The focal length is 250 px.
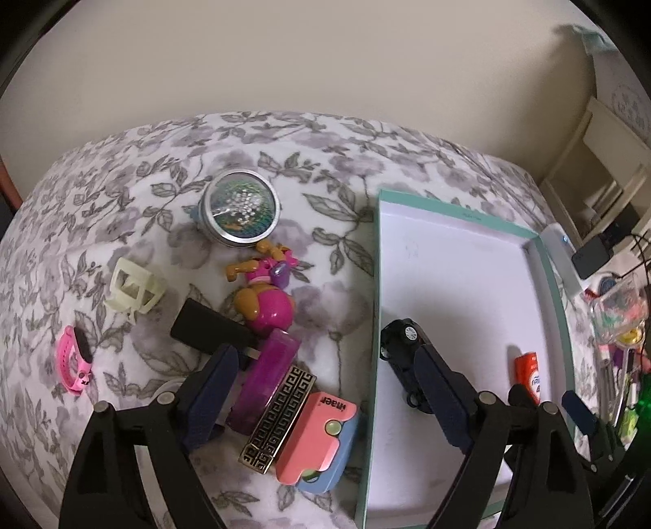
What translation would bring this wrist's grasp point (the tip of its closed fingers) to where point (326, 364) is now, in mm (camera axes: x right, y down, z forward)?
(2, 28, 46)

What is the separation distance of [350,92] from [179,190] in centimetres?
31.4

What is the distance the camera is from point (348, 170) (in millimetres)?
284

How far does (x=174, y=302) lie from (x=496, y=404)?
227mm

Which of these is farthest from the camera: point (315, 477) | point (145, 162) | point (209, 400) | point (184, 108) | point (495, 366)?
point (184, 108)

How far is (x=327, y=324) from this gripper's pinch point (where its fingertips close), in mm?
61

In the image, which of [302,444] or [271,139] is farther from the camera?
[271,139]

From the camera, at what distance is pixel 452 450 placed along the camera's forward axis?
5.63 inches

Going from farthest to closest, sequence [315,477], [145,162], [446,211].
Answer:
[145,162]
[446,211]
[315,477]

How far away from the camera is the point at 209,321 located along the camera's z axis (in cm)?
14.5

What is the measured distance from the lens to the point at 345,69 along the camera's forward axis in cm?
30.0

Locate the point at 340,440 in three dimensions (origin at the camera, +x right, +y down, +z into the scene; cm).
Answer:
(1.0, 10.1, 13.5)

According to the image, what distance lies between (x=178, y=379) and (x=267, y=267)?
11.4 cm

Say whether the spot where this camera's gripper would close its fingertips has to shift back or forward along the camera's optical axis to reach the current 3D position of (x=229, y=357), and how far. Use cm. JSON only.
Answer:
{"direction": "back", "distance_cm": 3.1}

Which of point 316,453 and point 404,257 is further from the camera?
point 404,257

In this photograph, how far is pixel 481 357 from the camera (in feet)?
0.597

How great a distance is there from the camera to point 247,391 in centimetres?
14.2

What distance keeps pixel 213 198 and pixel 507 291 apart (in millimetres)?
302

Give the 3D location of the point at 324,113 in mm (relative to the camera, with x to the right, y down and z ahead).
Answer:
(-1, -290, 367)

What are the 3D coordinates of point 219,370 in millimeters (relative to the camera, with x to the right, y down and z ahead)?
(-42, 37, 90)

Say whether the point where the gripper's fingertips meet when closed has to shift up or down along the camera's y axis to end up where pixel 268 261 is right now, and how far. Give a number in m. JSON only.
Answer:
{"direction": "up", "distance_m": 0.049}

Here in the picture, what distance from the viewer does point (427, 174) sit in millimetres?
300

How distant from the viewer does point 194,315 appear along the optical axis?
144mm

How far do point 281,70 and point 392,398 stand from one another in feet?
1.554

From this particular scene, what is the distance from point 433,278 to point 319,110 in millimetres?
347

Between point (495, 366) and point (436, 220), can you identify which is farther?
point (436, 220)

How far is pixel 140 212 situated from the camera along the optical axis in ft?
0.771
